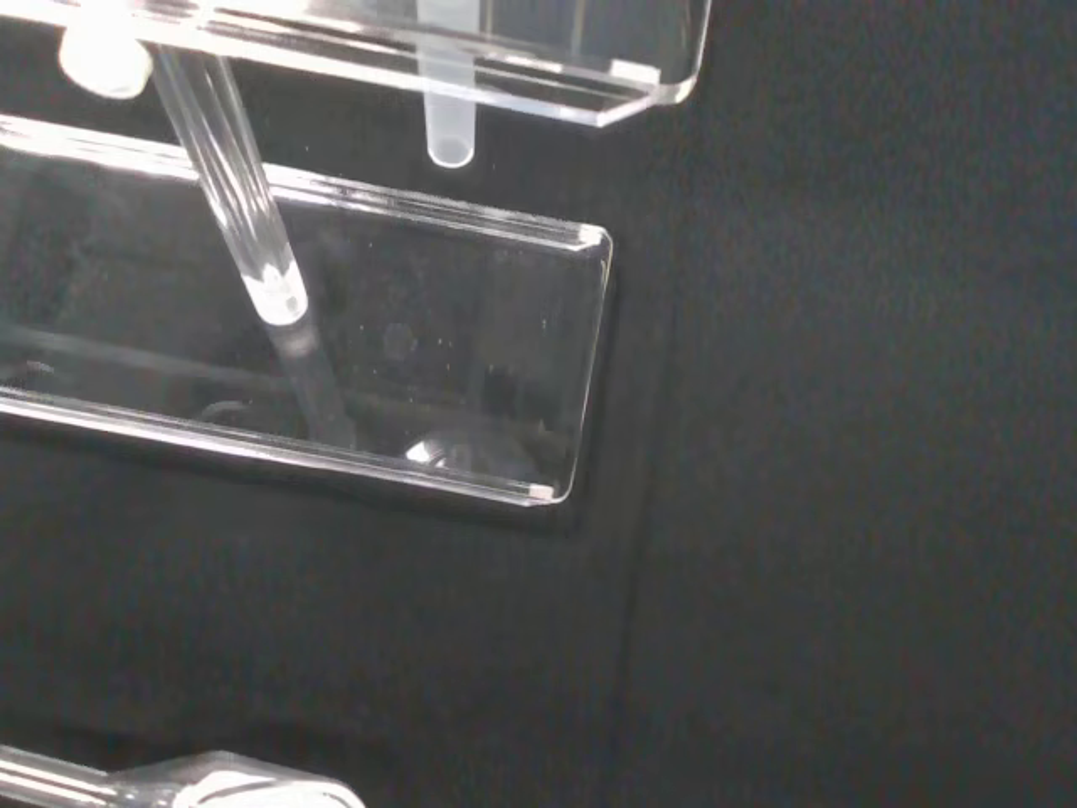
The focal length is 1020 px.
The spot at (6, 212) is 0 centimetres above the table.
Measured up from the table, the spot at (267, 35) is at 18 centimetres.
